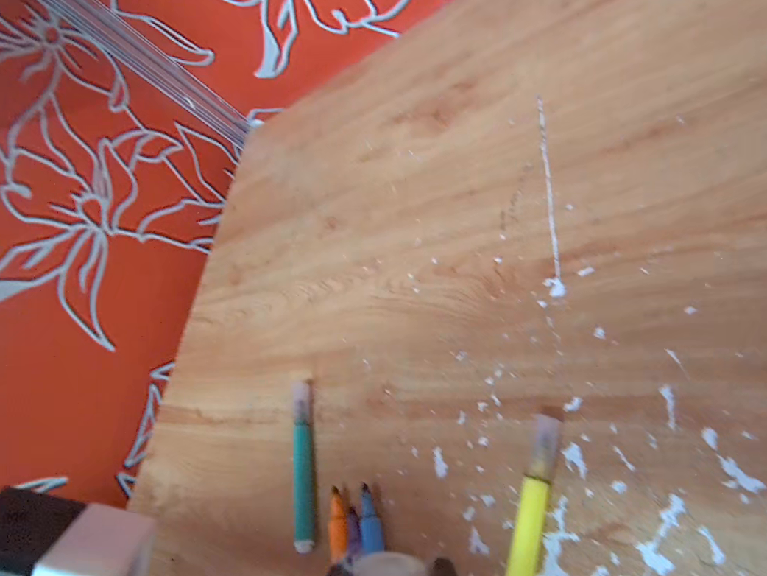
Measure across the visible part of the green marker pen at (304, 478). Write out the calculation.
Physical size ≈ 14.4 cm
Edge pixels: (303, 379), (305, 553)
Size in pixels = √((305 - 303)² + (553 - 379)²) = 174 px
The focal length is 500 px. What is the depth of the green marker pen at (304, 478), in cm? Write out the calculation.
Depth = focal length · physical size / size in pixels = 500 · 14.4 / 174 = 41.4 cm
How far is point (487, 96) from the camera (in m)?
0.463
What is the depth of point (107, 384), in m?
0.674
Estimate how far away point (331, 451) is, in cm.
42.4
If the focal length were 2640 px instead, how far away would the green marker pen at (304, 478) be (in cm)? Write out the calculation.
Depth = focal length · physical size / size in pixels = 2640 · 14.4 / 174 = 218.5 cm
